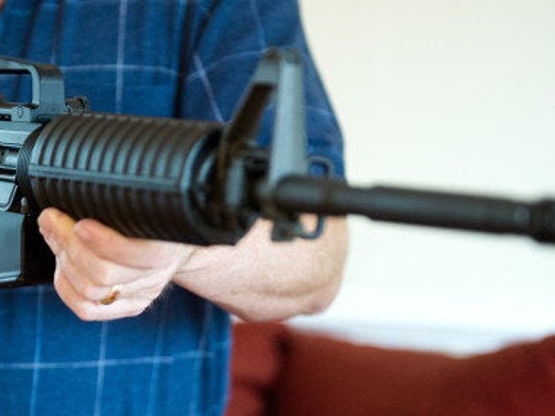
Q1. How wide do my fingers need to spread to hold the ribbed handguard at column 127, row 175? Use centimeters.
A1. 7.7 cm

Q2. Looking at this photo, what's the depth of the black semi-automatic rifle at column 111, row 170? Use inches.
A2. 42.6 in

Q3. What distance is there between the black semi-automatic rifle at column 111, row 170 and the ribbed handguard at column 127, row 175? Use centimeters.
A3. 1.6 cm

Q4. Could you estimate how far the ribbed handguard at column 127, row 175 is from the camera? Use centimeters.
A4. 107.2 cm

